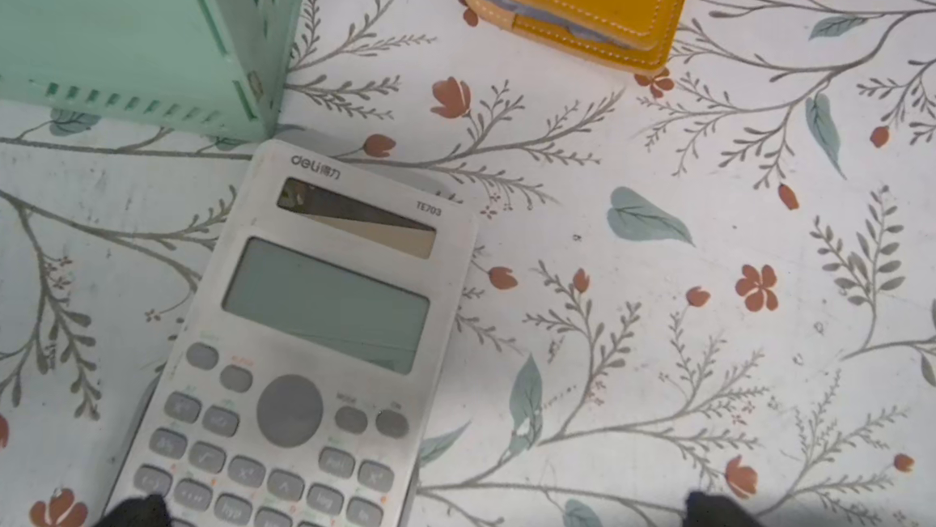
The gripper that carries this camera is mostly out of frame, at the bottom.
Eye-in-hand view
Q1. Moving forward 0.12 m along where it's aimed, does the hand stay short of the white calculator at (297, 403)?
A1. no

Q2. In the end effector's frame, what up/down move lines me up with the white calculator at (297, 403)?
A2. For the arm to point straight at the white calculator at (297, 403), its up/down shift in the gripper frame is 0.027 m down.

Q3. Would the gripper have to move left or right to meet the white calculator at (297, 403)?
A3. To reach the white calculator at (297, 403), the hand has to go left.

